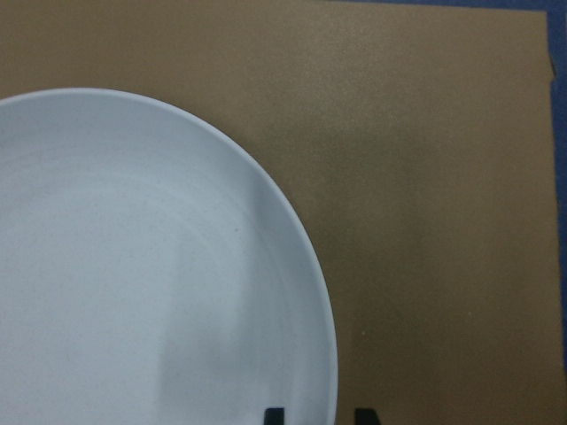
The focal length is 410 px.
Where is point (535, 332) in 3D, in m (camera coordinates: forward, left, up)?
(0.172, -0.106, -0.051)

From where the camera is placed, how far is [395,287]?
0.181 m

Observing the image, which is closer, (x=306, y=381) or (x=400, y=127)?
(x=306, y=381)

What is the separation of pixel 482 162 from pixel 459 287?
0.197 feet

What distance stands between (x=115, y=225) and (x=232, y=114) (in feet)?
0.256

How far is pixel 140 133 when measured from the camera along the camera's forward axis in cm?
18.5

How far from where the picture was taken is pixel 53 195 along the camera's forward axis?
196 millimetres

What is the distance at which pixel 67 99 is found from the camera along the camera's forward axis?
182mm

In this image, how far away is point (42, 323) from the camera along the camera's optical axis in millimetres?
183

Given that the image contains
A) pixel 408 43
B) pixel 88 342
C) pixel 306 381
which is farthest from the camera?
pixel 408 43

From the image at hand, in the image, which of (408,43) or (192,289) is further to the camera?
(408,43)

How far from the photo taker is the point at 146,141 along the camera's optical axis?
18.6cm

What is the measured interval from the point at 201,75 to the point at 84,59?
66 millimetres

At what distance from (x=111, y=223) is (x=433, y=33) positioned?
0.187m

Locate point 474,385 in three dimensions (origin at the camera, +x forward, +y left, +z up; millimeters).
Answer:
(169, -78, -72)

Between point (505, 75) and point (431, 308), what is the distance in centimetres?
12.1

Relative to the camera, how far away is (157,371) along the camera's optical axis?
0.579 feet

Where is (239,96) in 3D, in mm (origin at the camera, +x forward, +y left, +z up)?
(209, 23, 58)

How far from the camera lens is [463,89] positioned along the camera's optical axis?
202 mm

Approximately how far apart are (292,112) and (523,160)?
0.111 m

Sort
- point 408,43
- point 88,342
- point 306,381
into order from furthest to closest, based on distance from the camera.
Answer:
point 408,43 → point 88,342 → point 306,381

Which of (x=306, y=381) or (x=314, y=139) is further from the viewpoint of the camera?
(x=314, y=139)

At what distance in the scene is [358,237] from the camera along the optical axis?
18.7 cm
